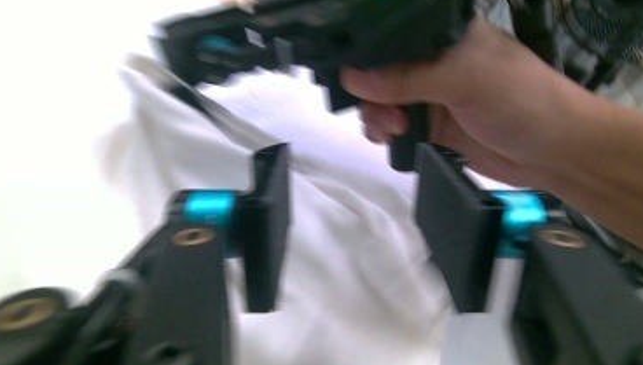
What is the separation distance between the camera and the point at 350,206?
23.3cm

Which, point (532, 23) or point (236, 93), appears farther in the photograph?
point (236, 93)

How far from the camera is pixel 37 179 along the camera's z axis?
174 millimetres

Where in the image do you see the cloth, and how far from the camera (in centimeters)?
(345, 311), 17.7 centimeters

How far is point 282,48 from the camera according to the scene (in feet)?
0.513

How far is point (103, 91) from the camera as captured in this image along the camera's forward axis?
0.236 meters

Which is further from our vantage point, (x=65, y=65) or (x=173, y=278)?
(x=65, y=65)

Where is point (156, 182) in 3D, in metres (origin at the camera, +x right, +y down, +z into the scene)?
(-0.084, 0.000, 0.194)

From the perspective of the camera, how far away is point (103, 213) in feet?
0.556

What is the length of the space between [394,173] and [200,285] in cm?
23.2

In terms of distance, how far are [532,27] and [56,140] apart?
0.801 ft

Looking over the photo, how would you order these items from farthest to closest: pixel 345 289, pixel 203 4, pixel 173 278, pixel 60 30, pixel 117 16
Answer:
pixel 203 4 > pixel 117 16 > pixel 60 30 > pixel 345 289 > pixel 173 278

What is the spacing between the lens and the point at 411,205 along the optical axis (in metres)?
0.258

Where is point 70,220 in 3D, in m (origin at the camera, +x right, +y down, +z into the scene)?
(-0.107, 0.016, 0.162)

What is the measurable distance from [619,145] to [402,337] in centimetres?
13.5

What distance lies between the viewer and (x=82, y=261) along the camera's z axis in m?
0.151

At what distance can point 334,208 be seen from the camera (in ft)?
0.744

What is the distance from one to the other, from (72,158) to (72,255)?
0.063 meters
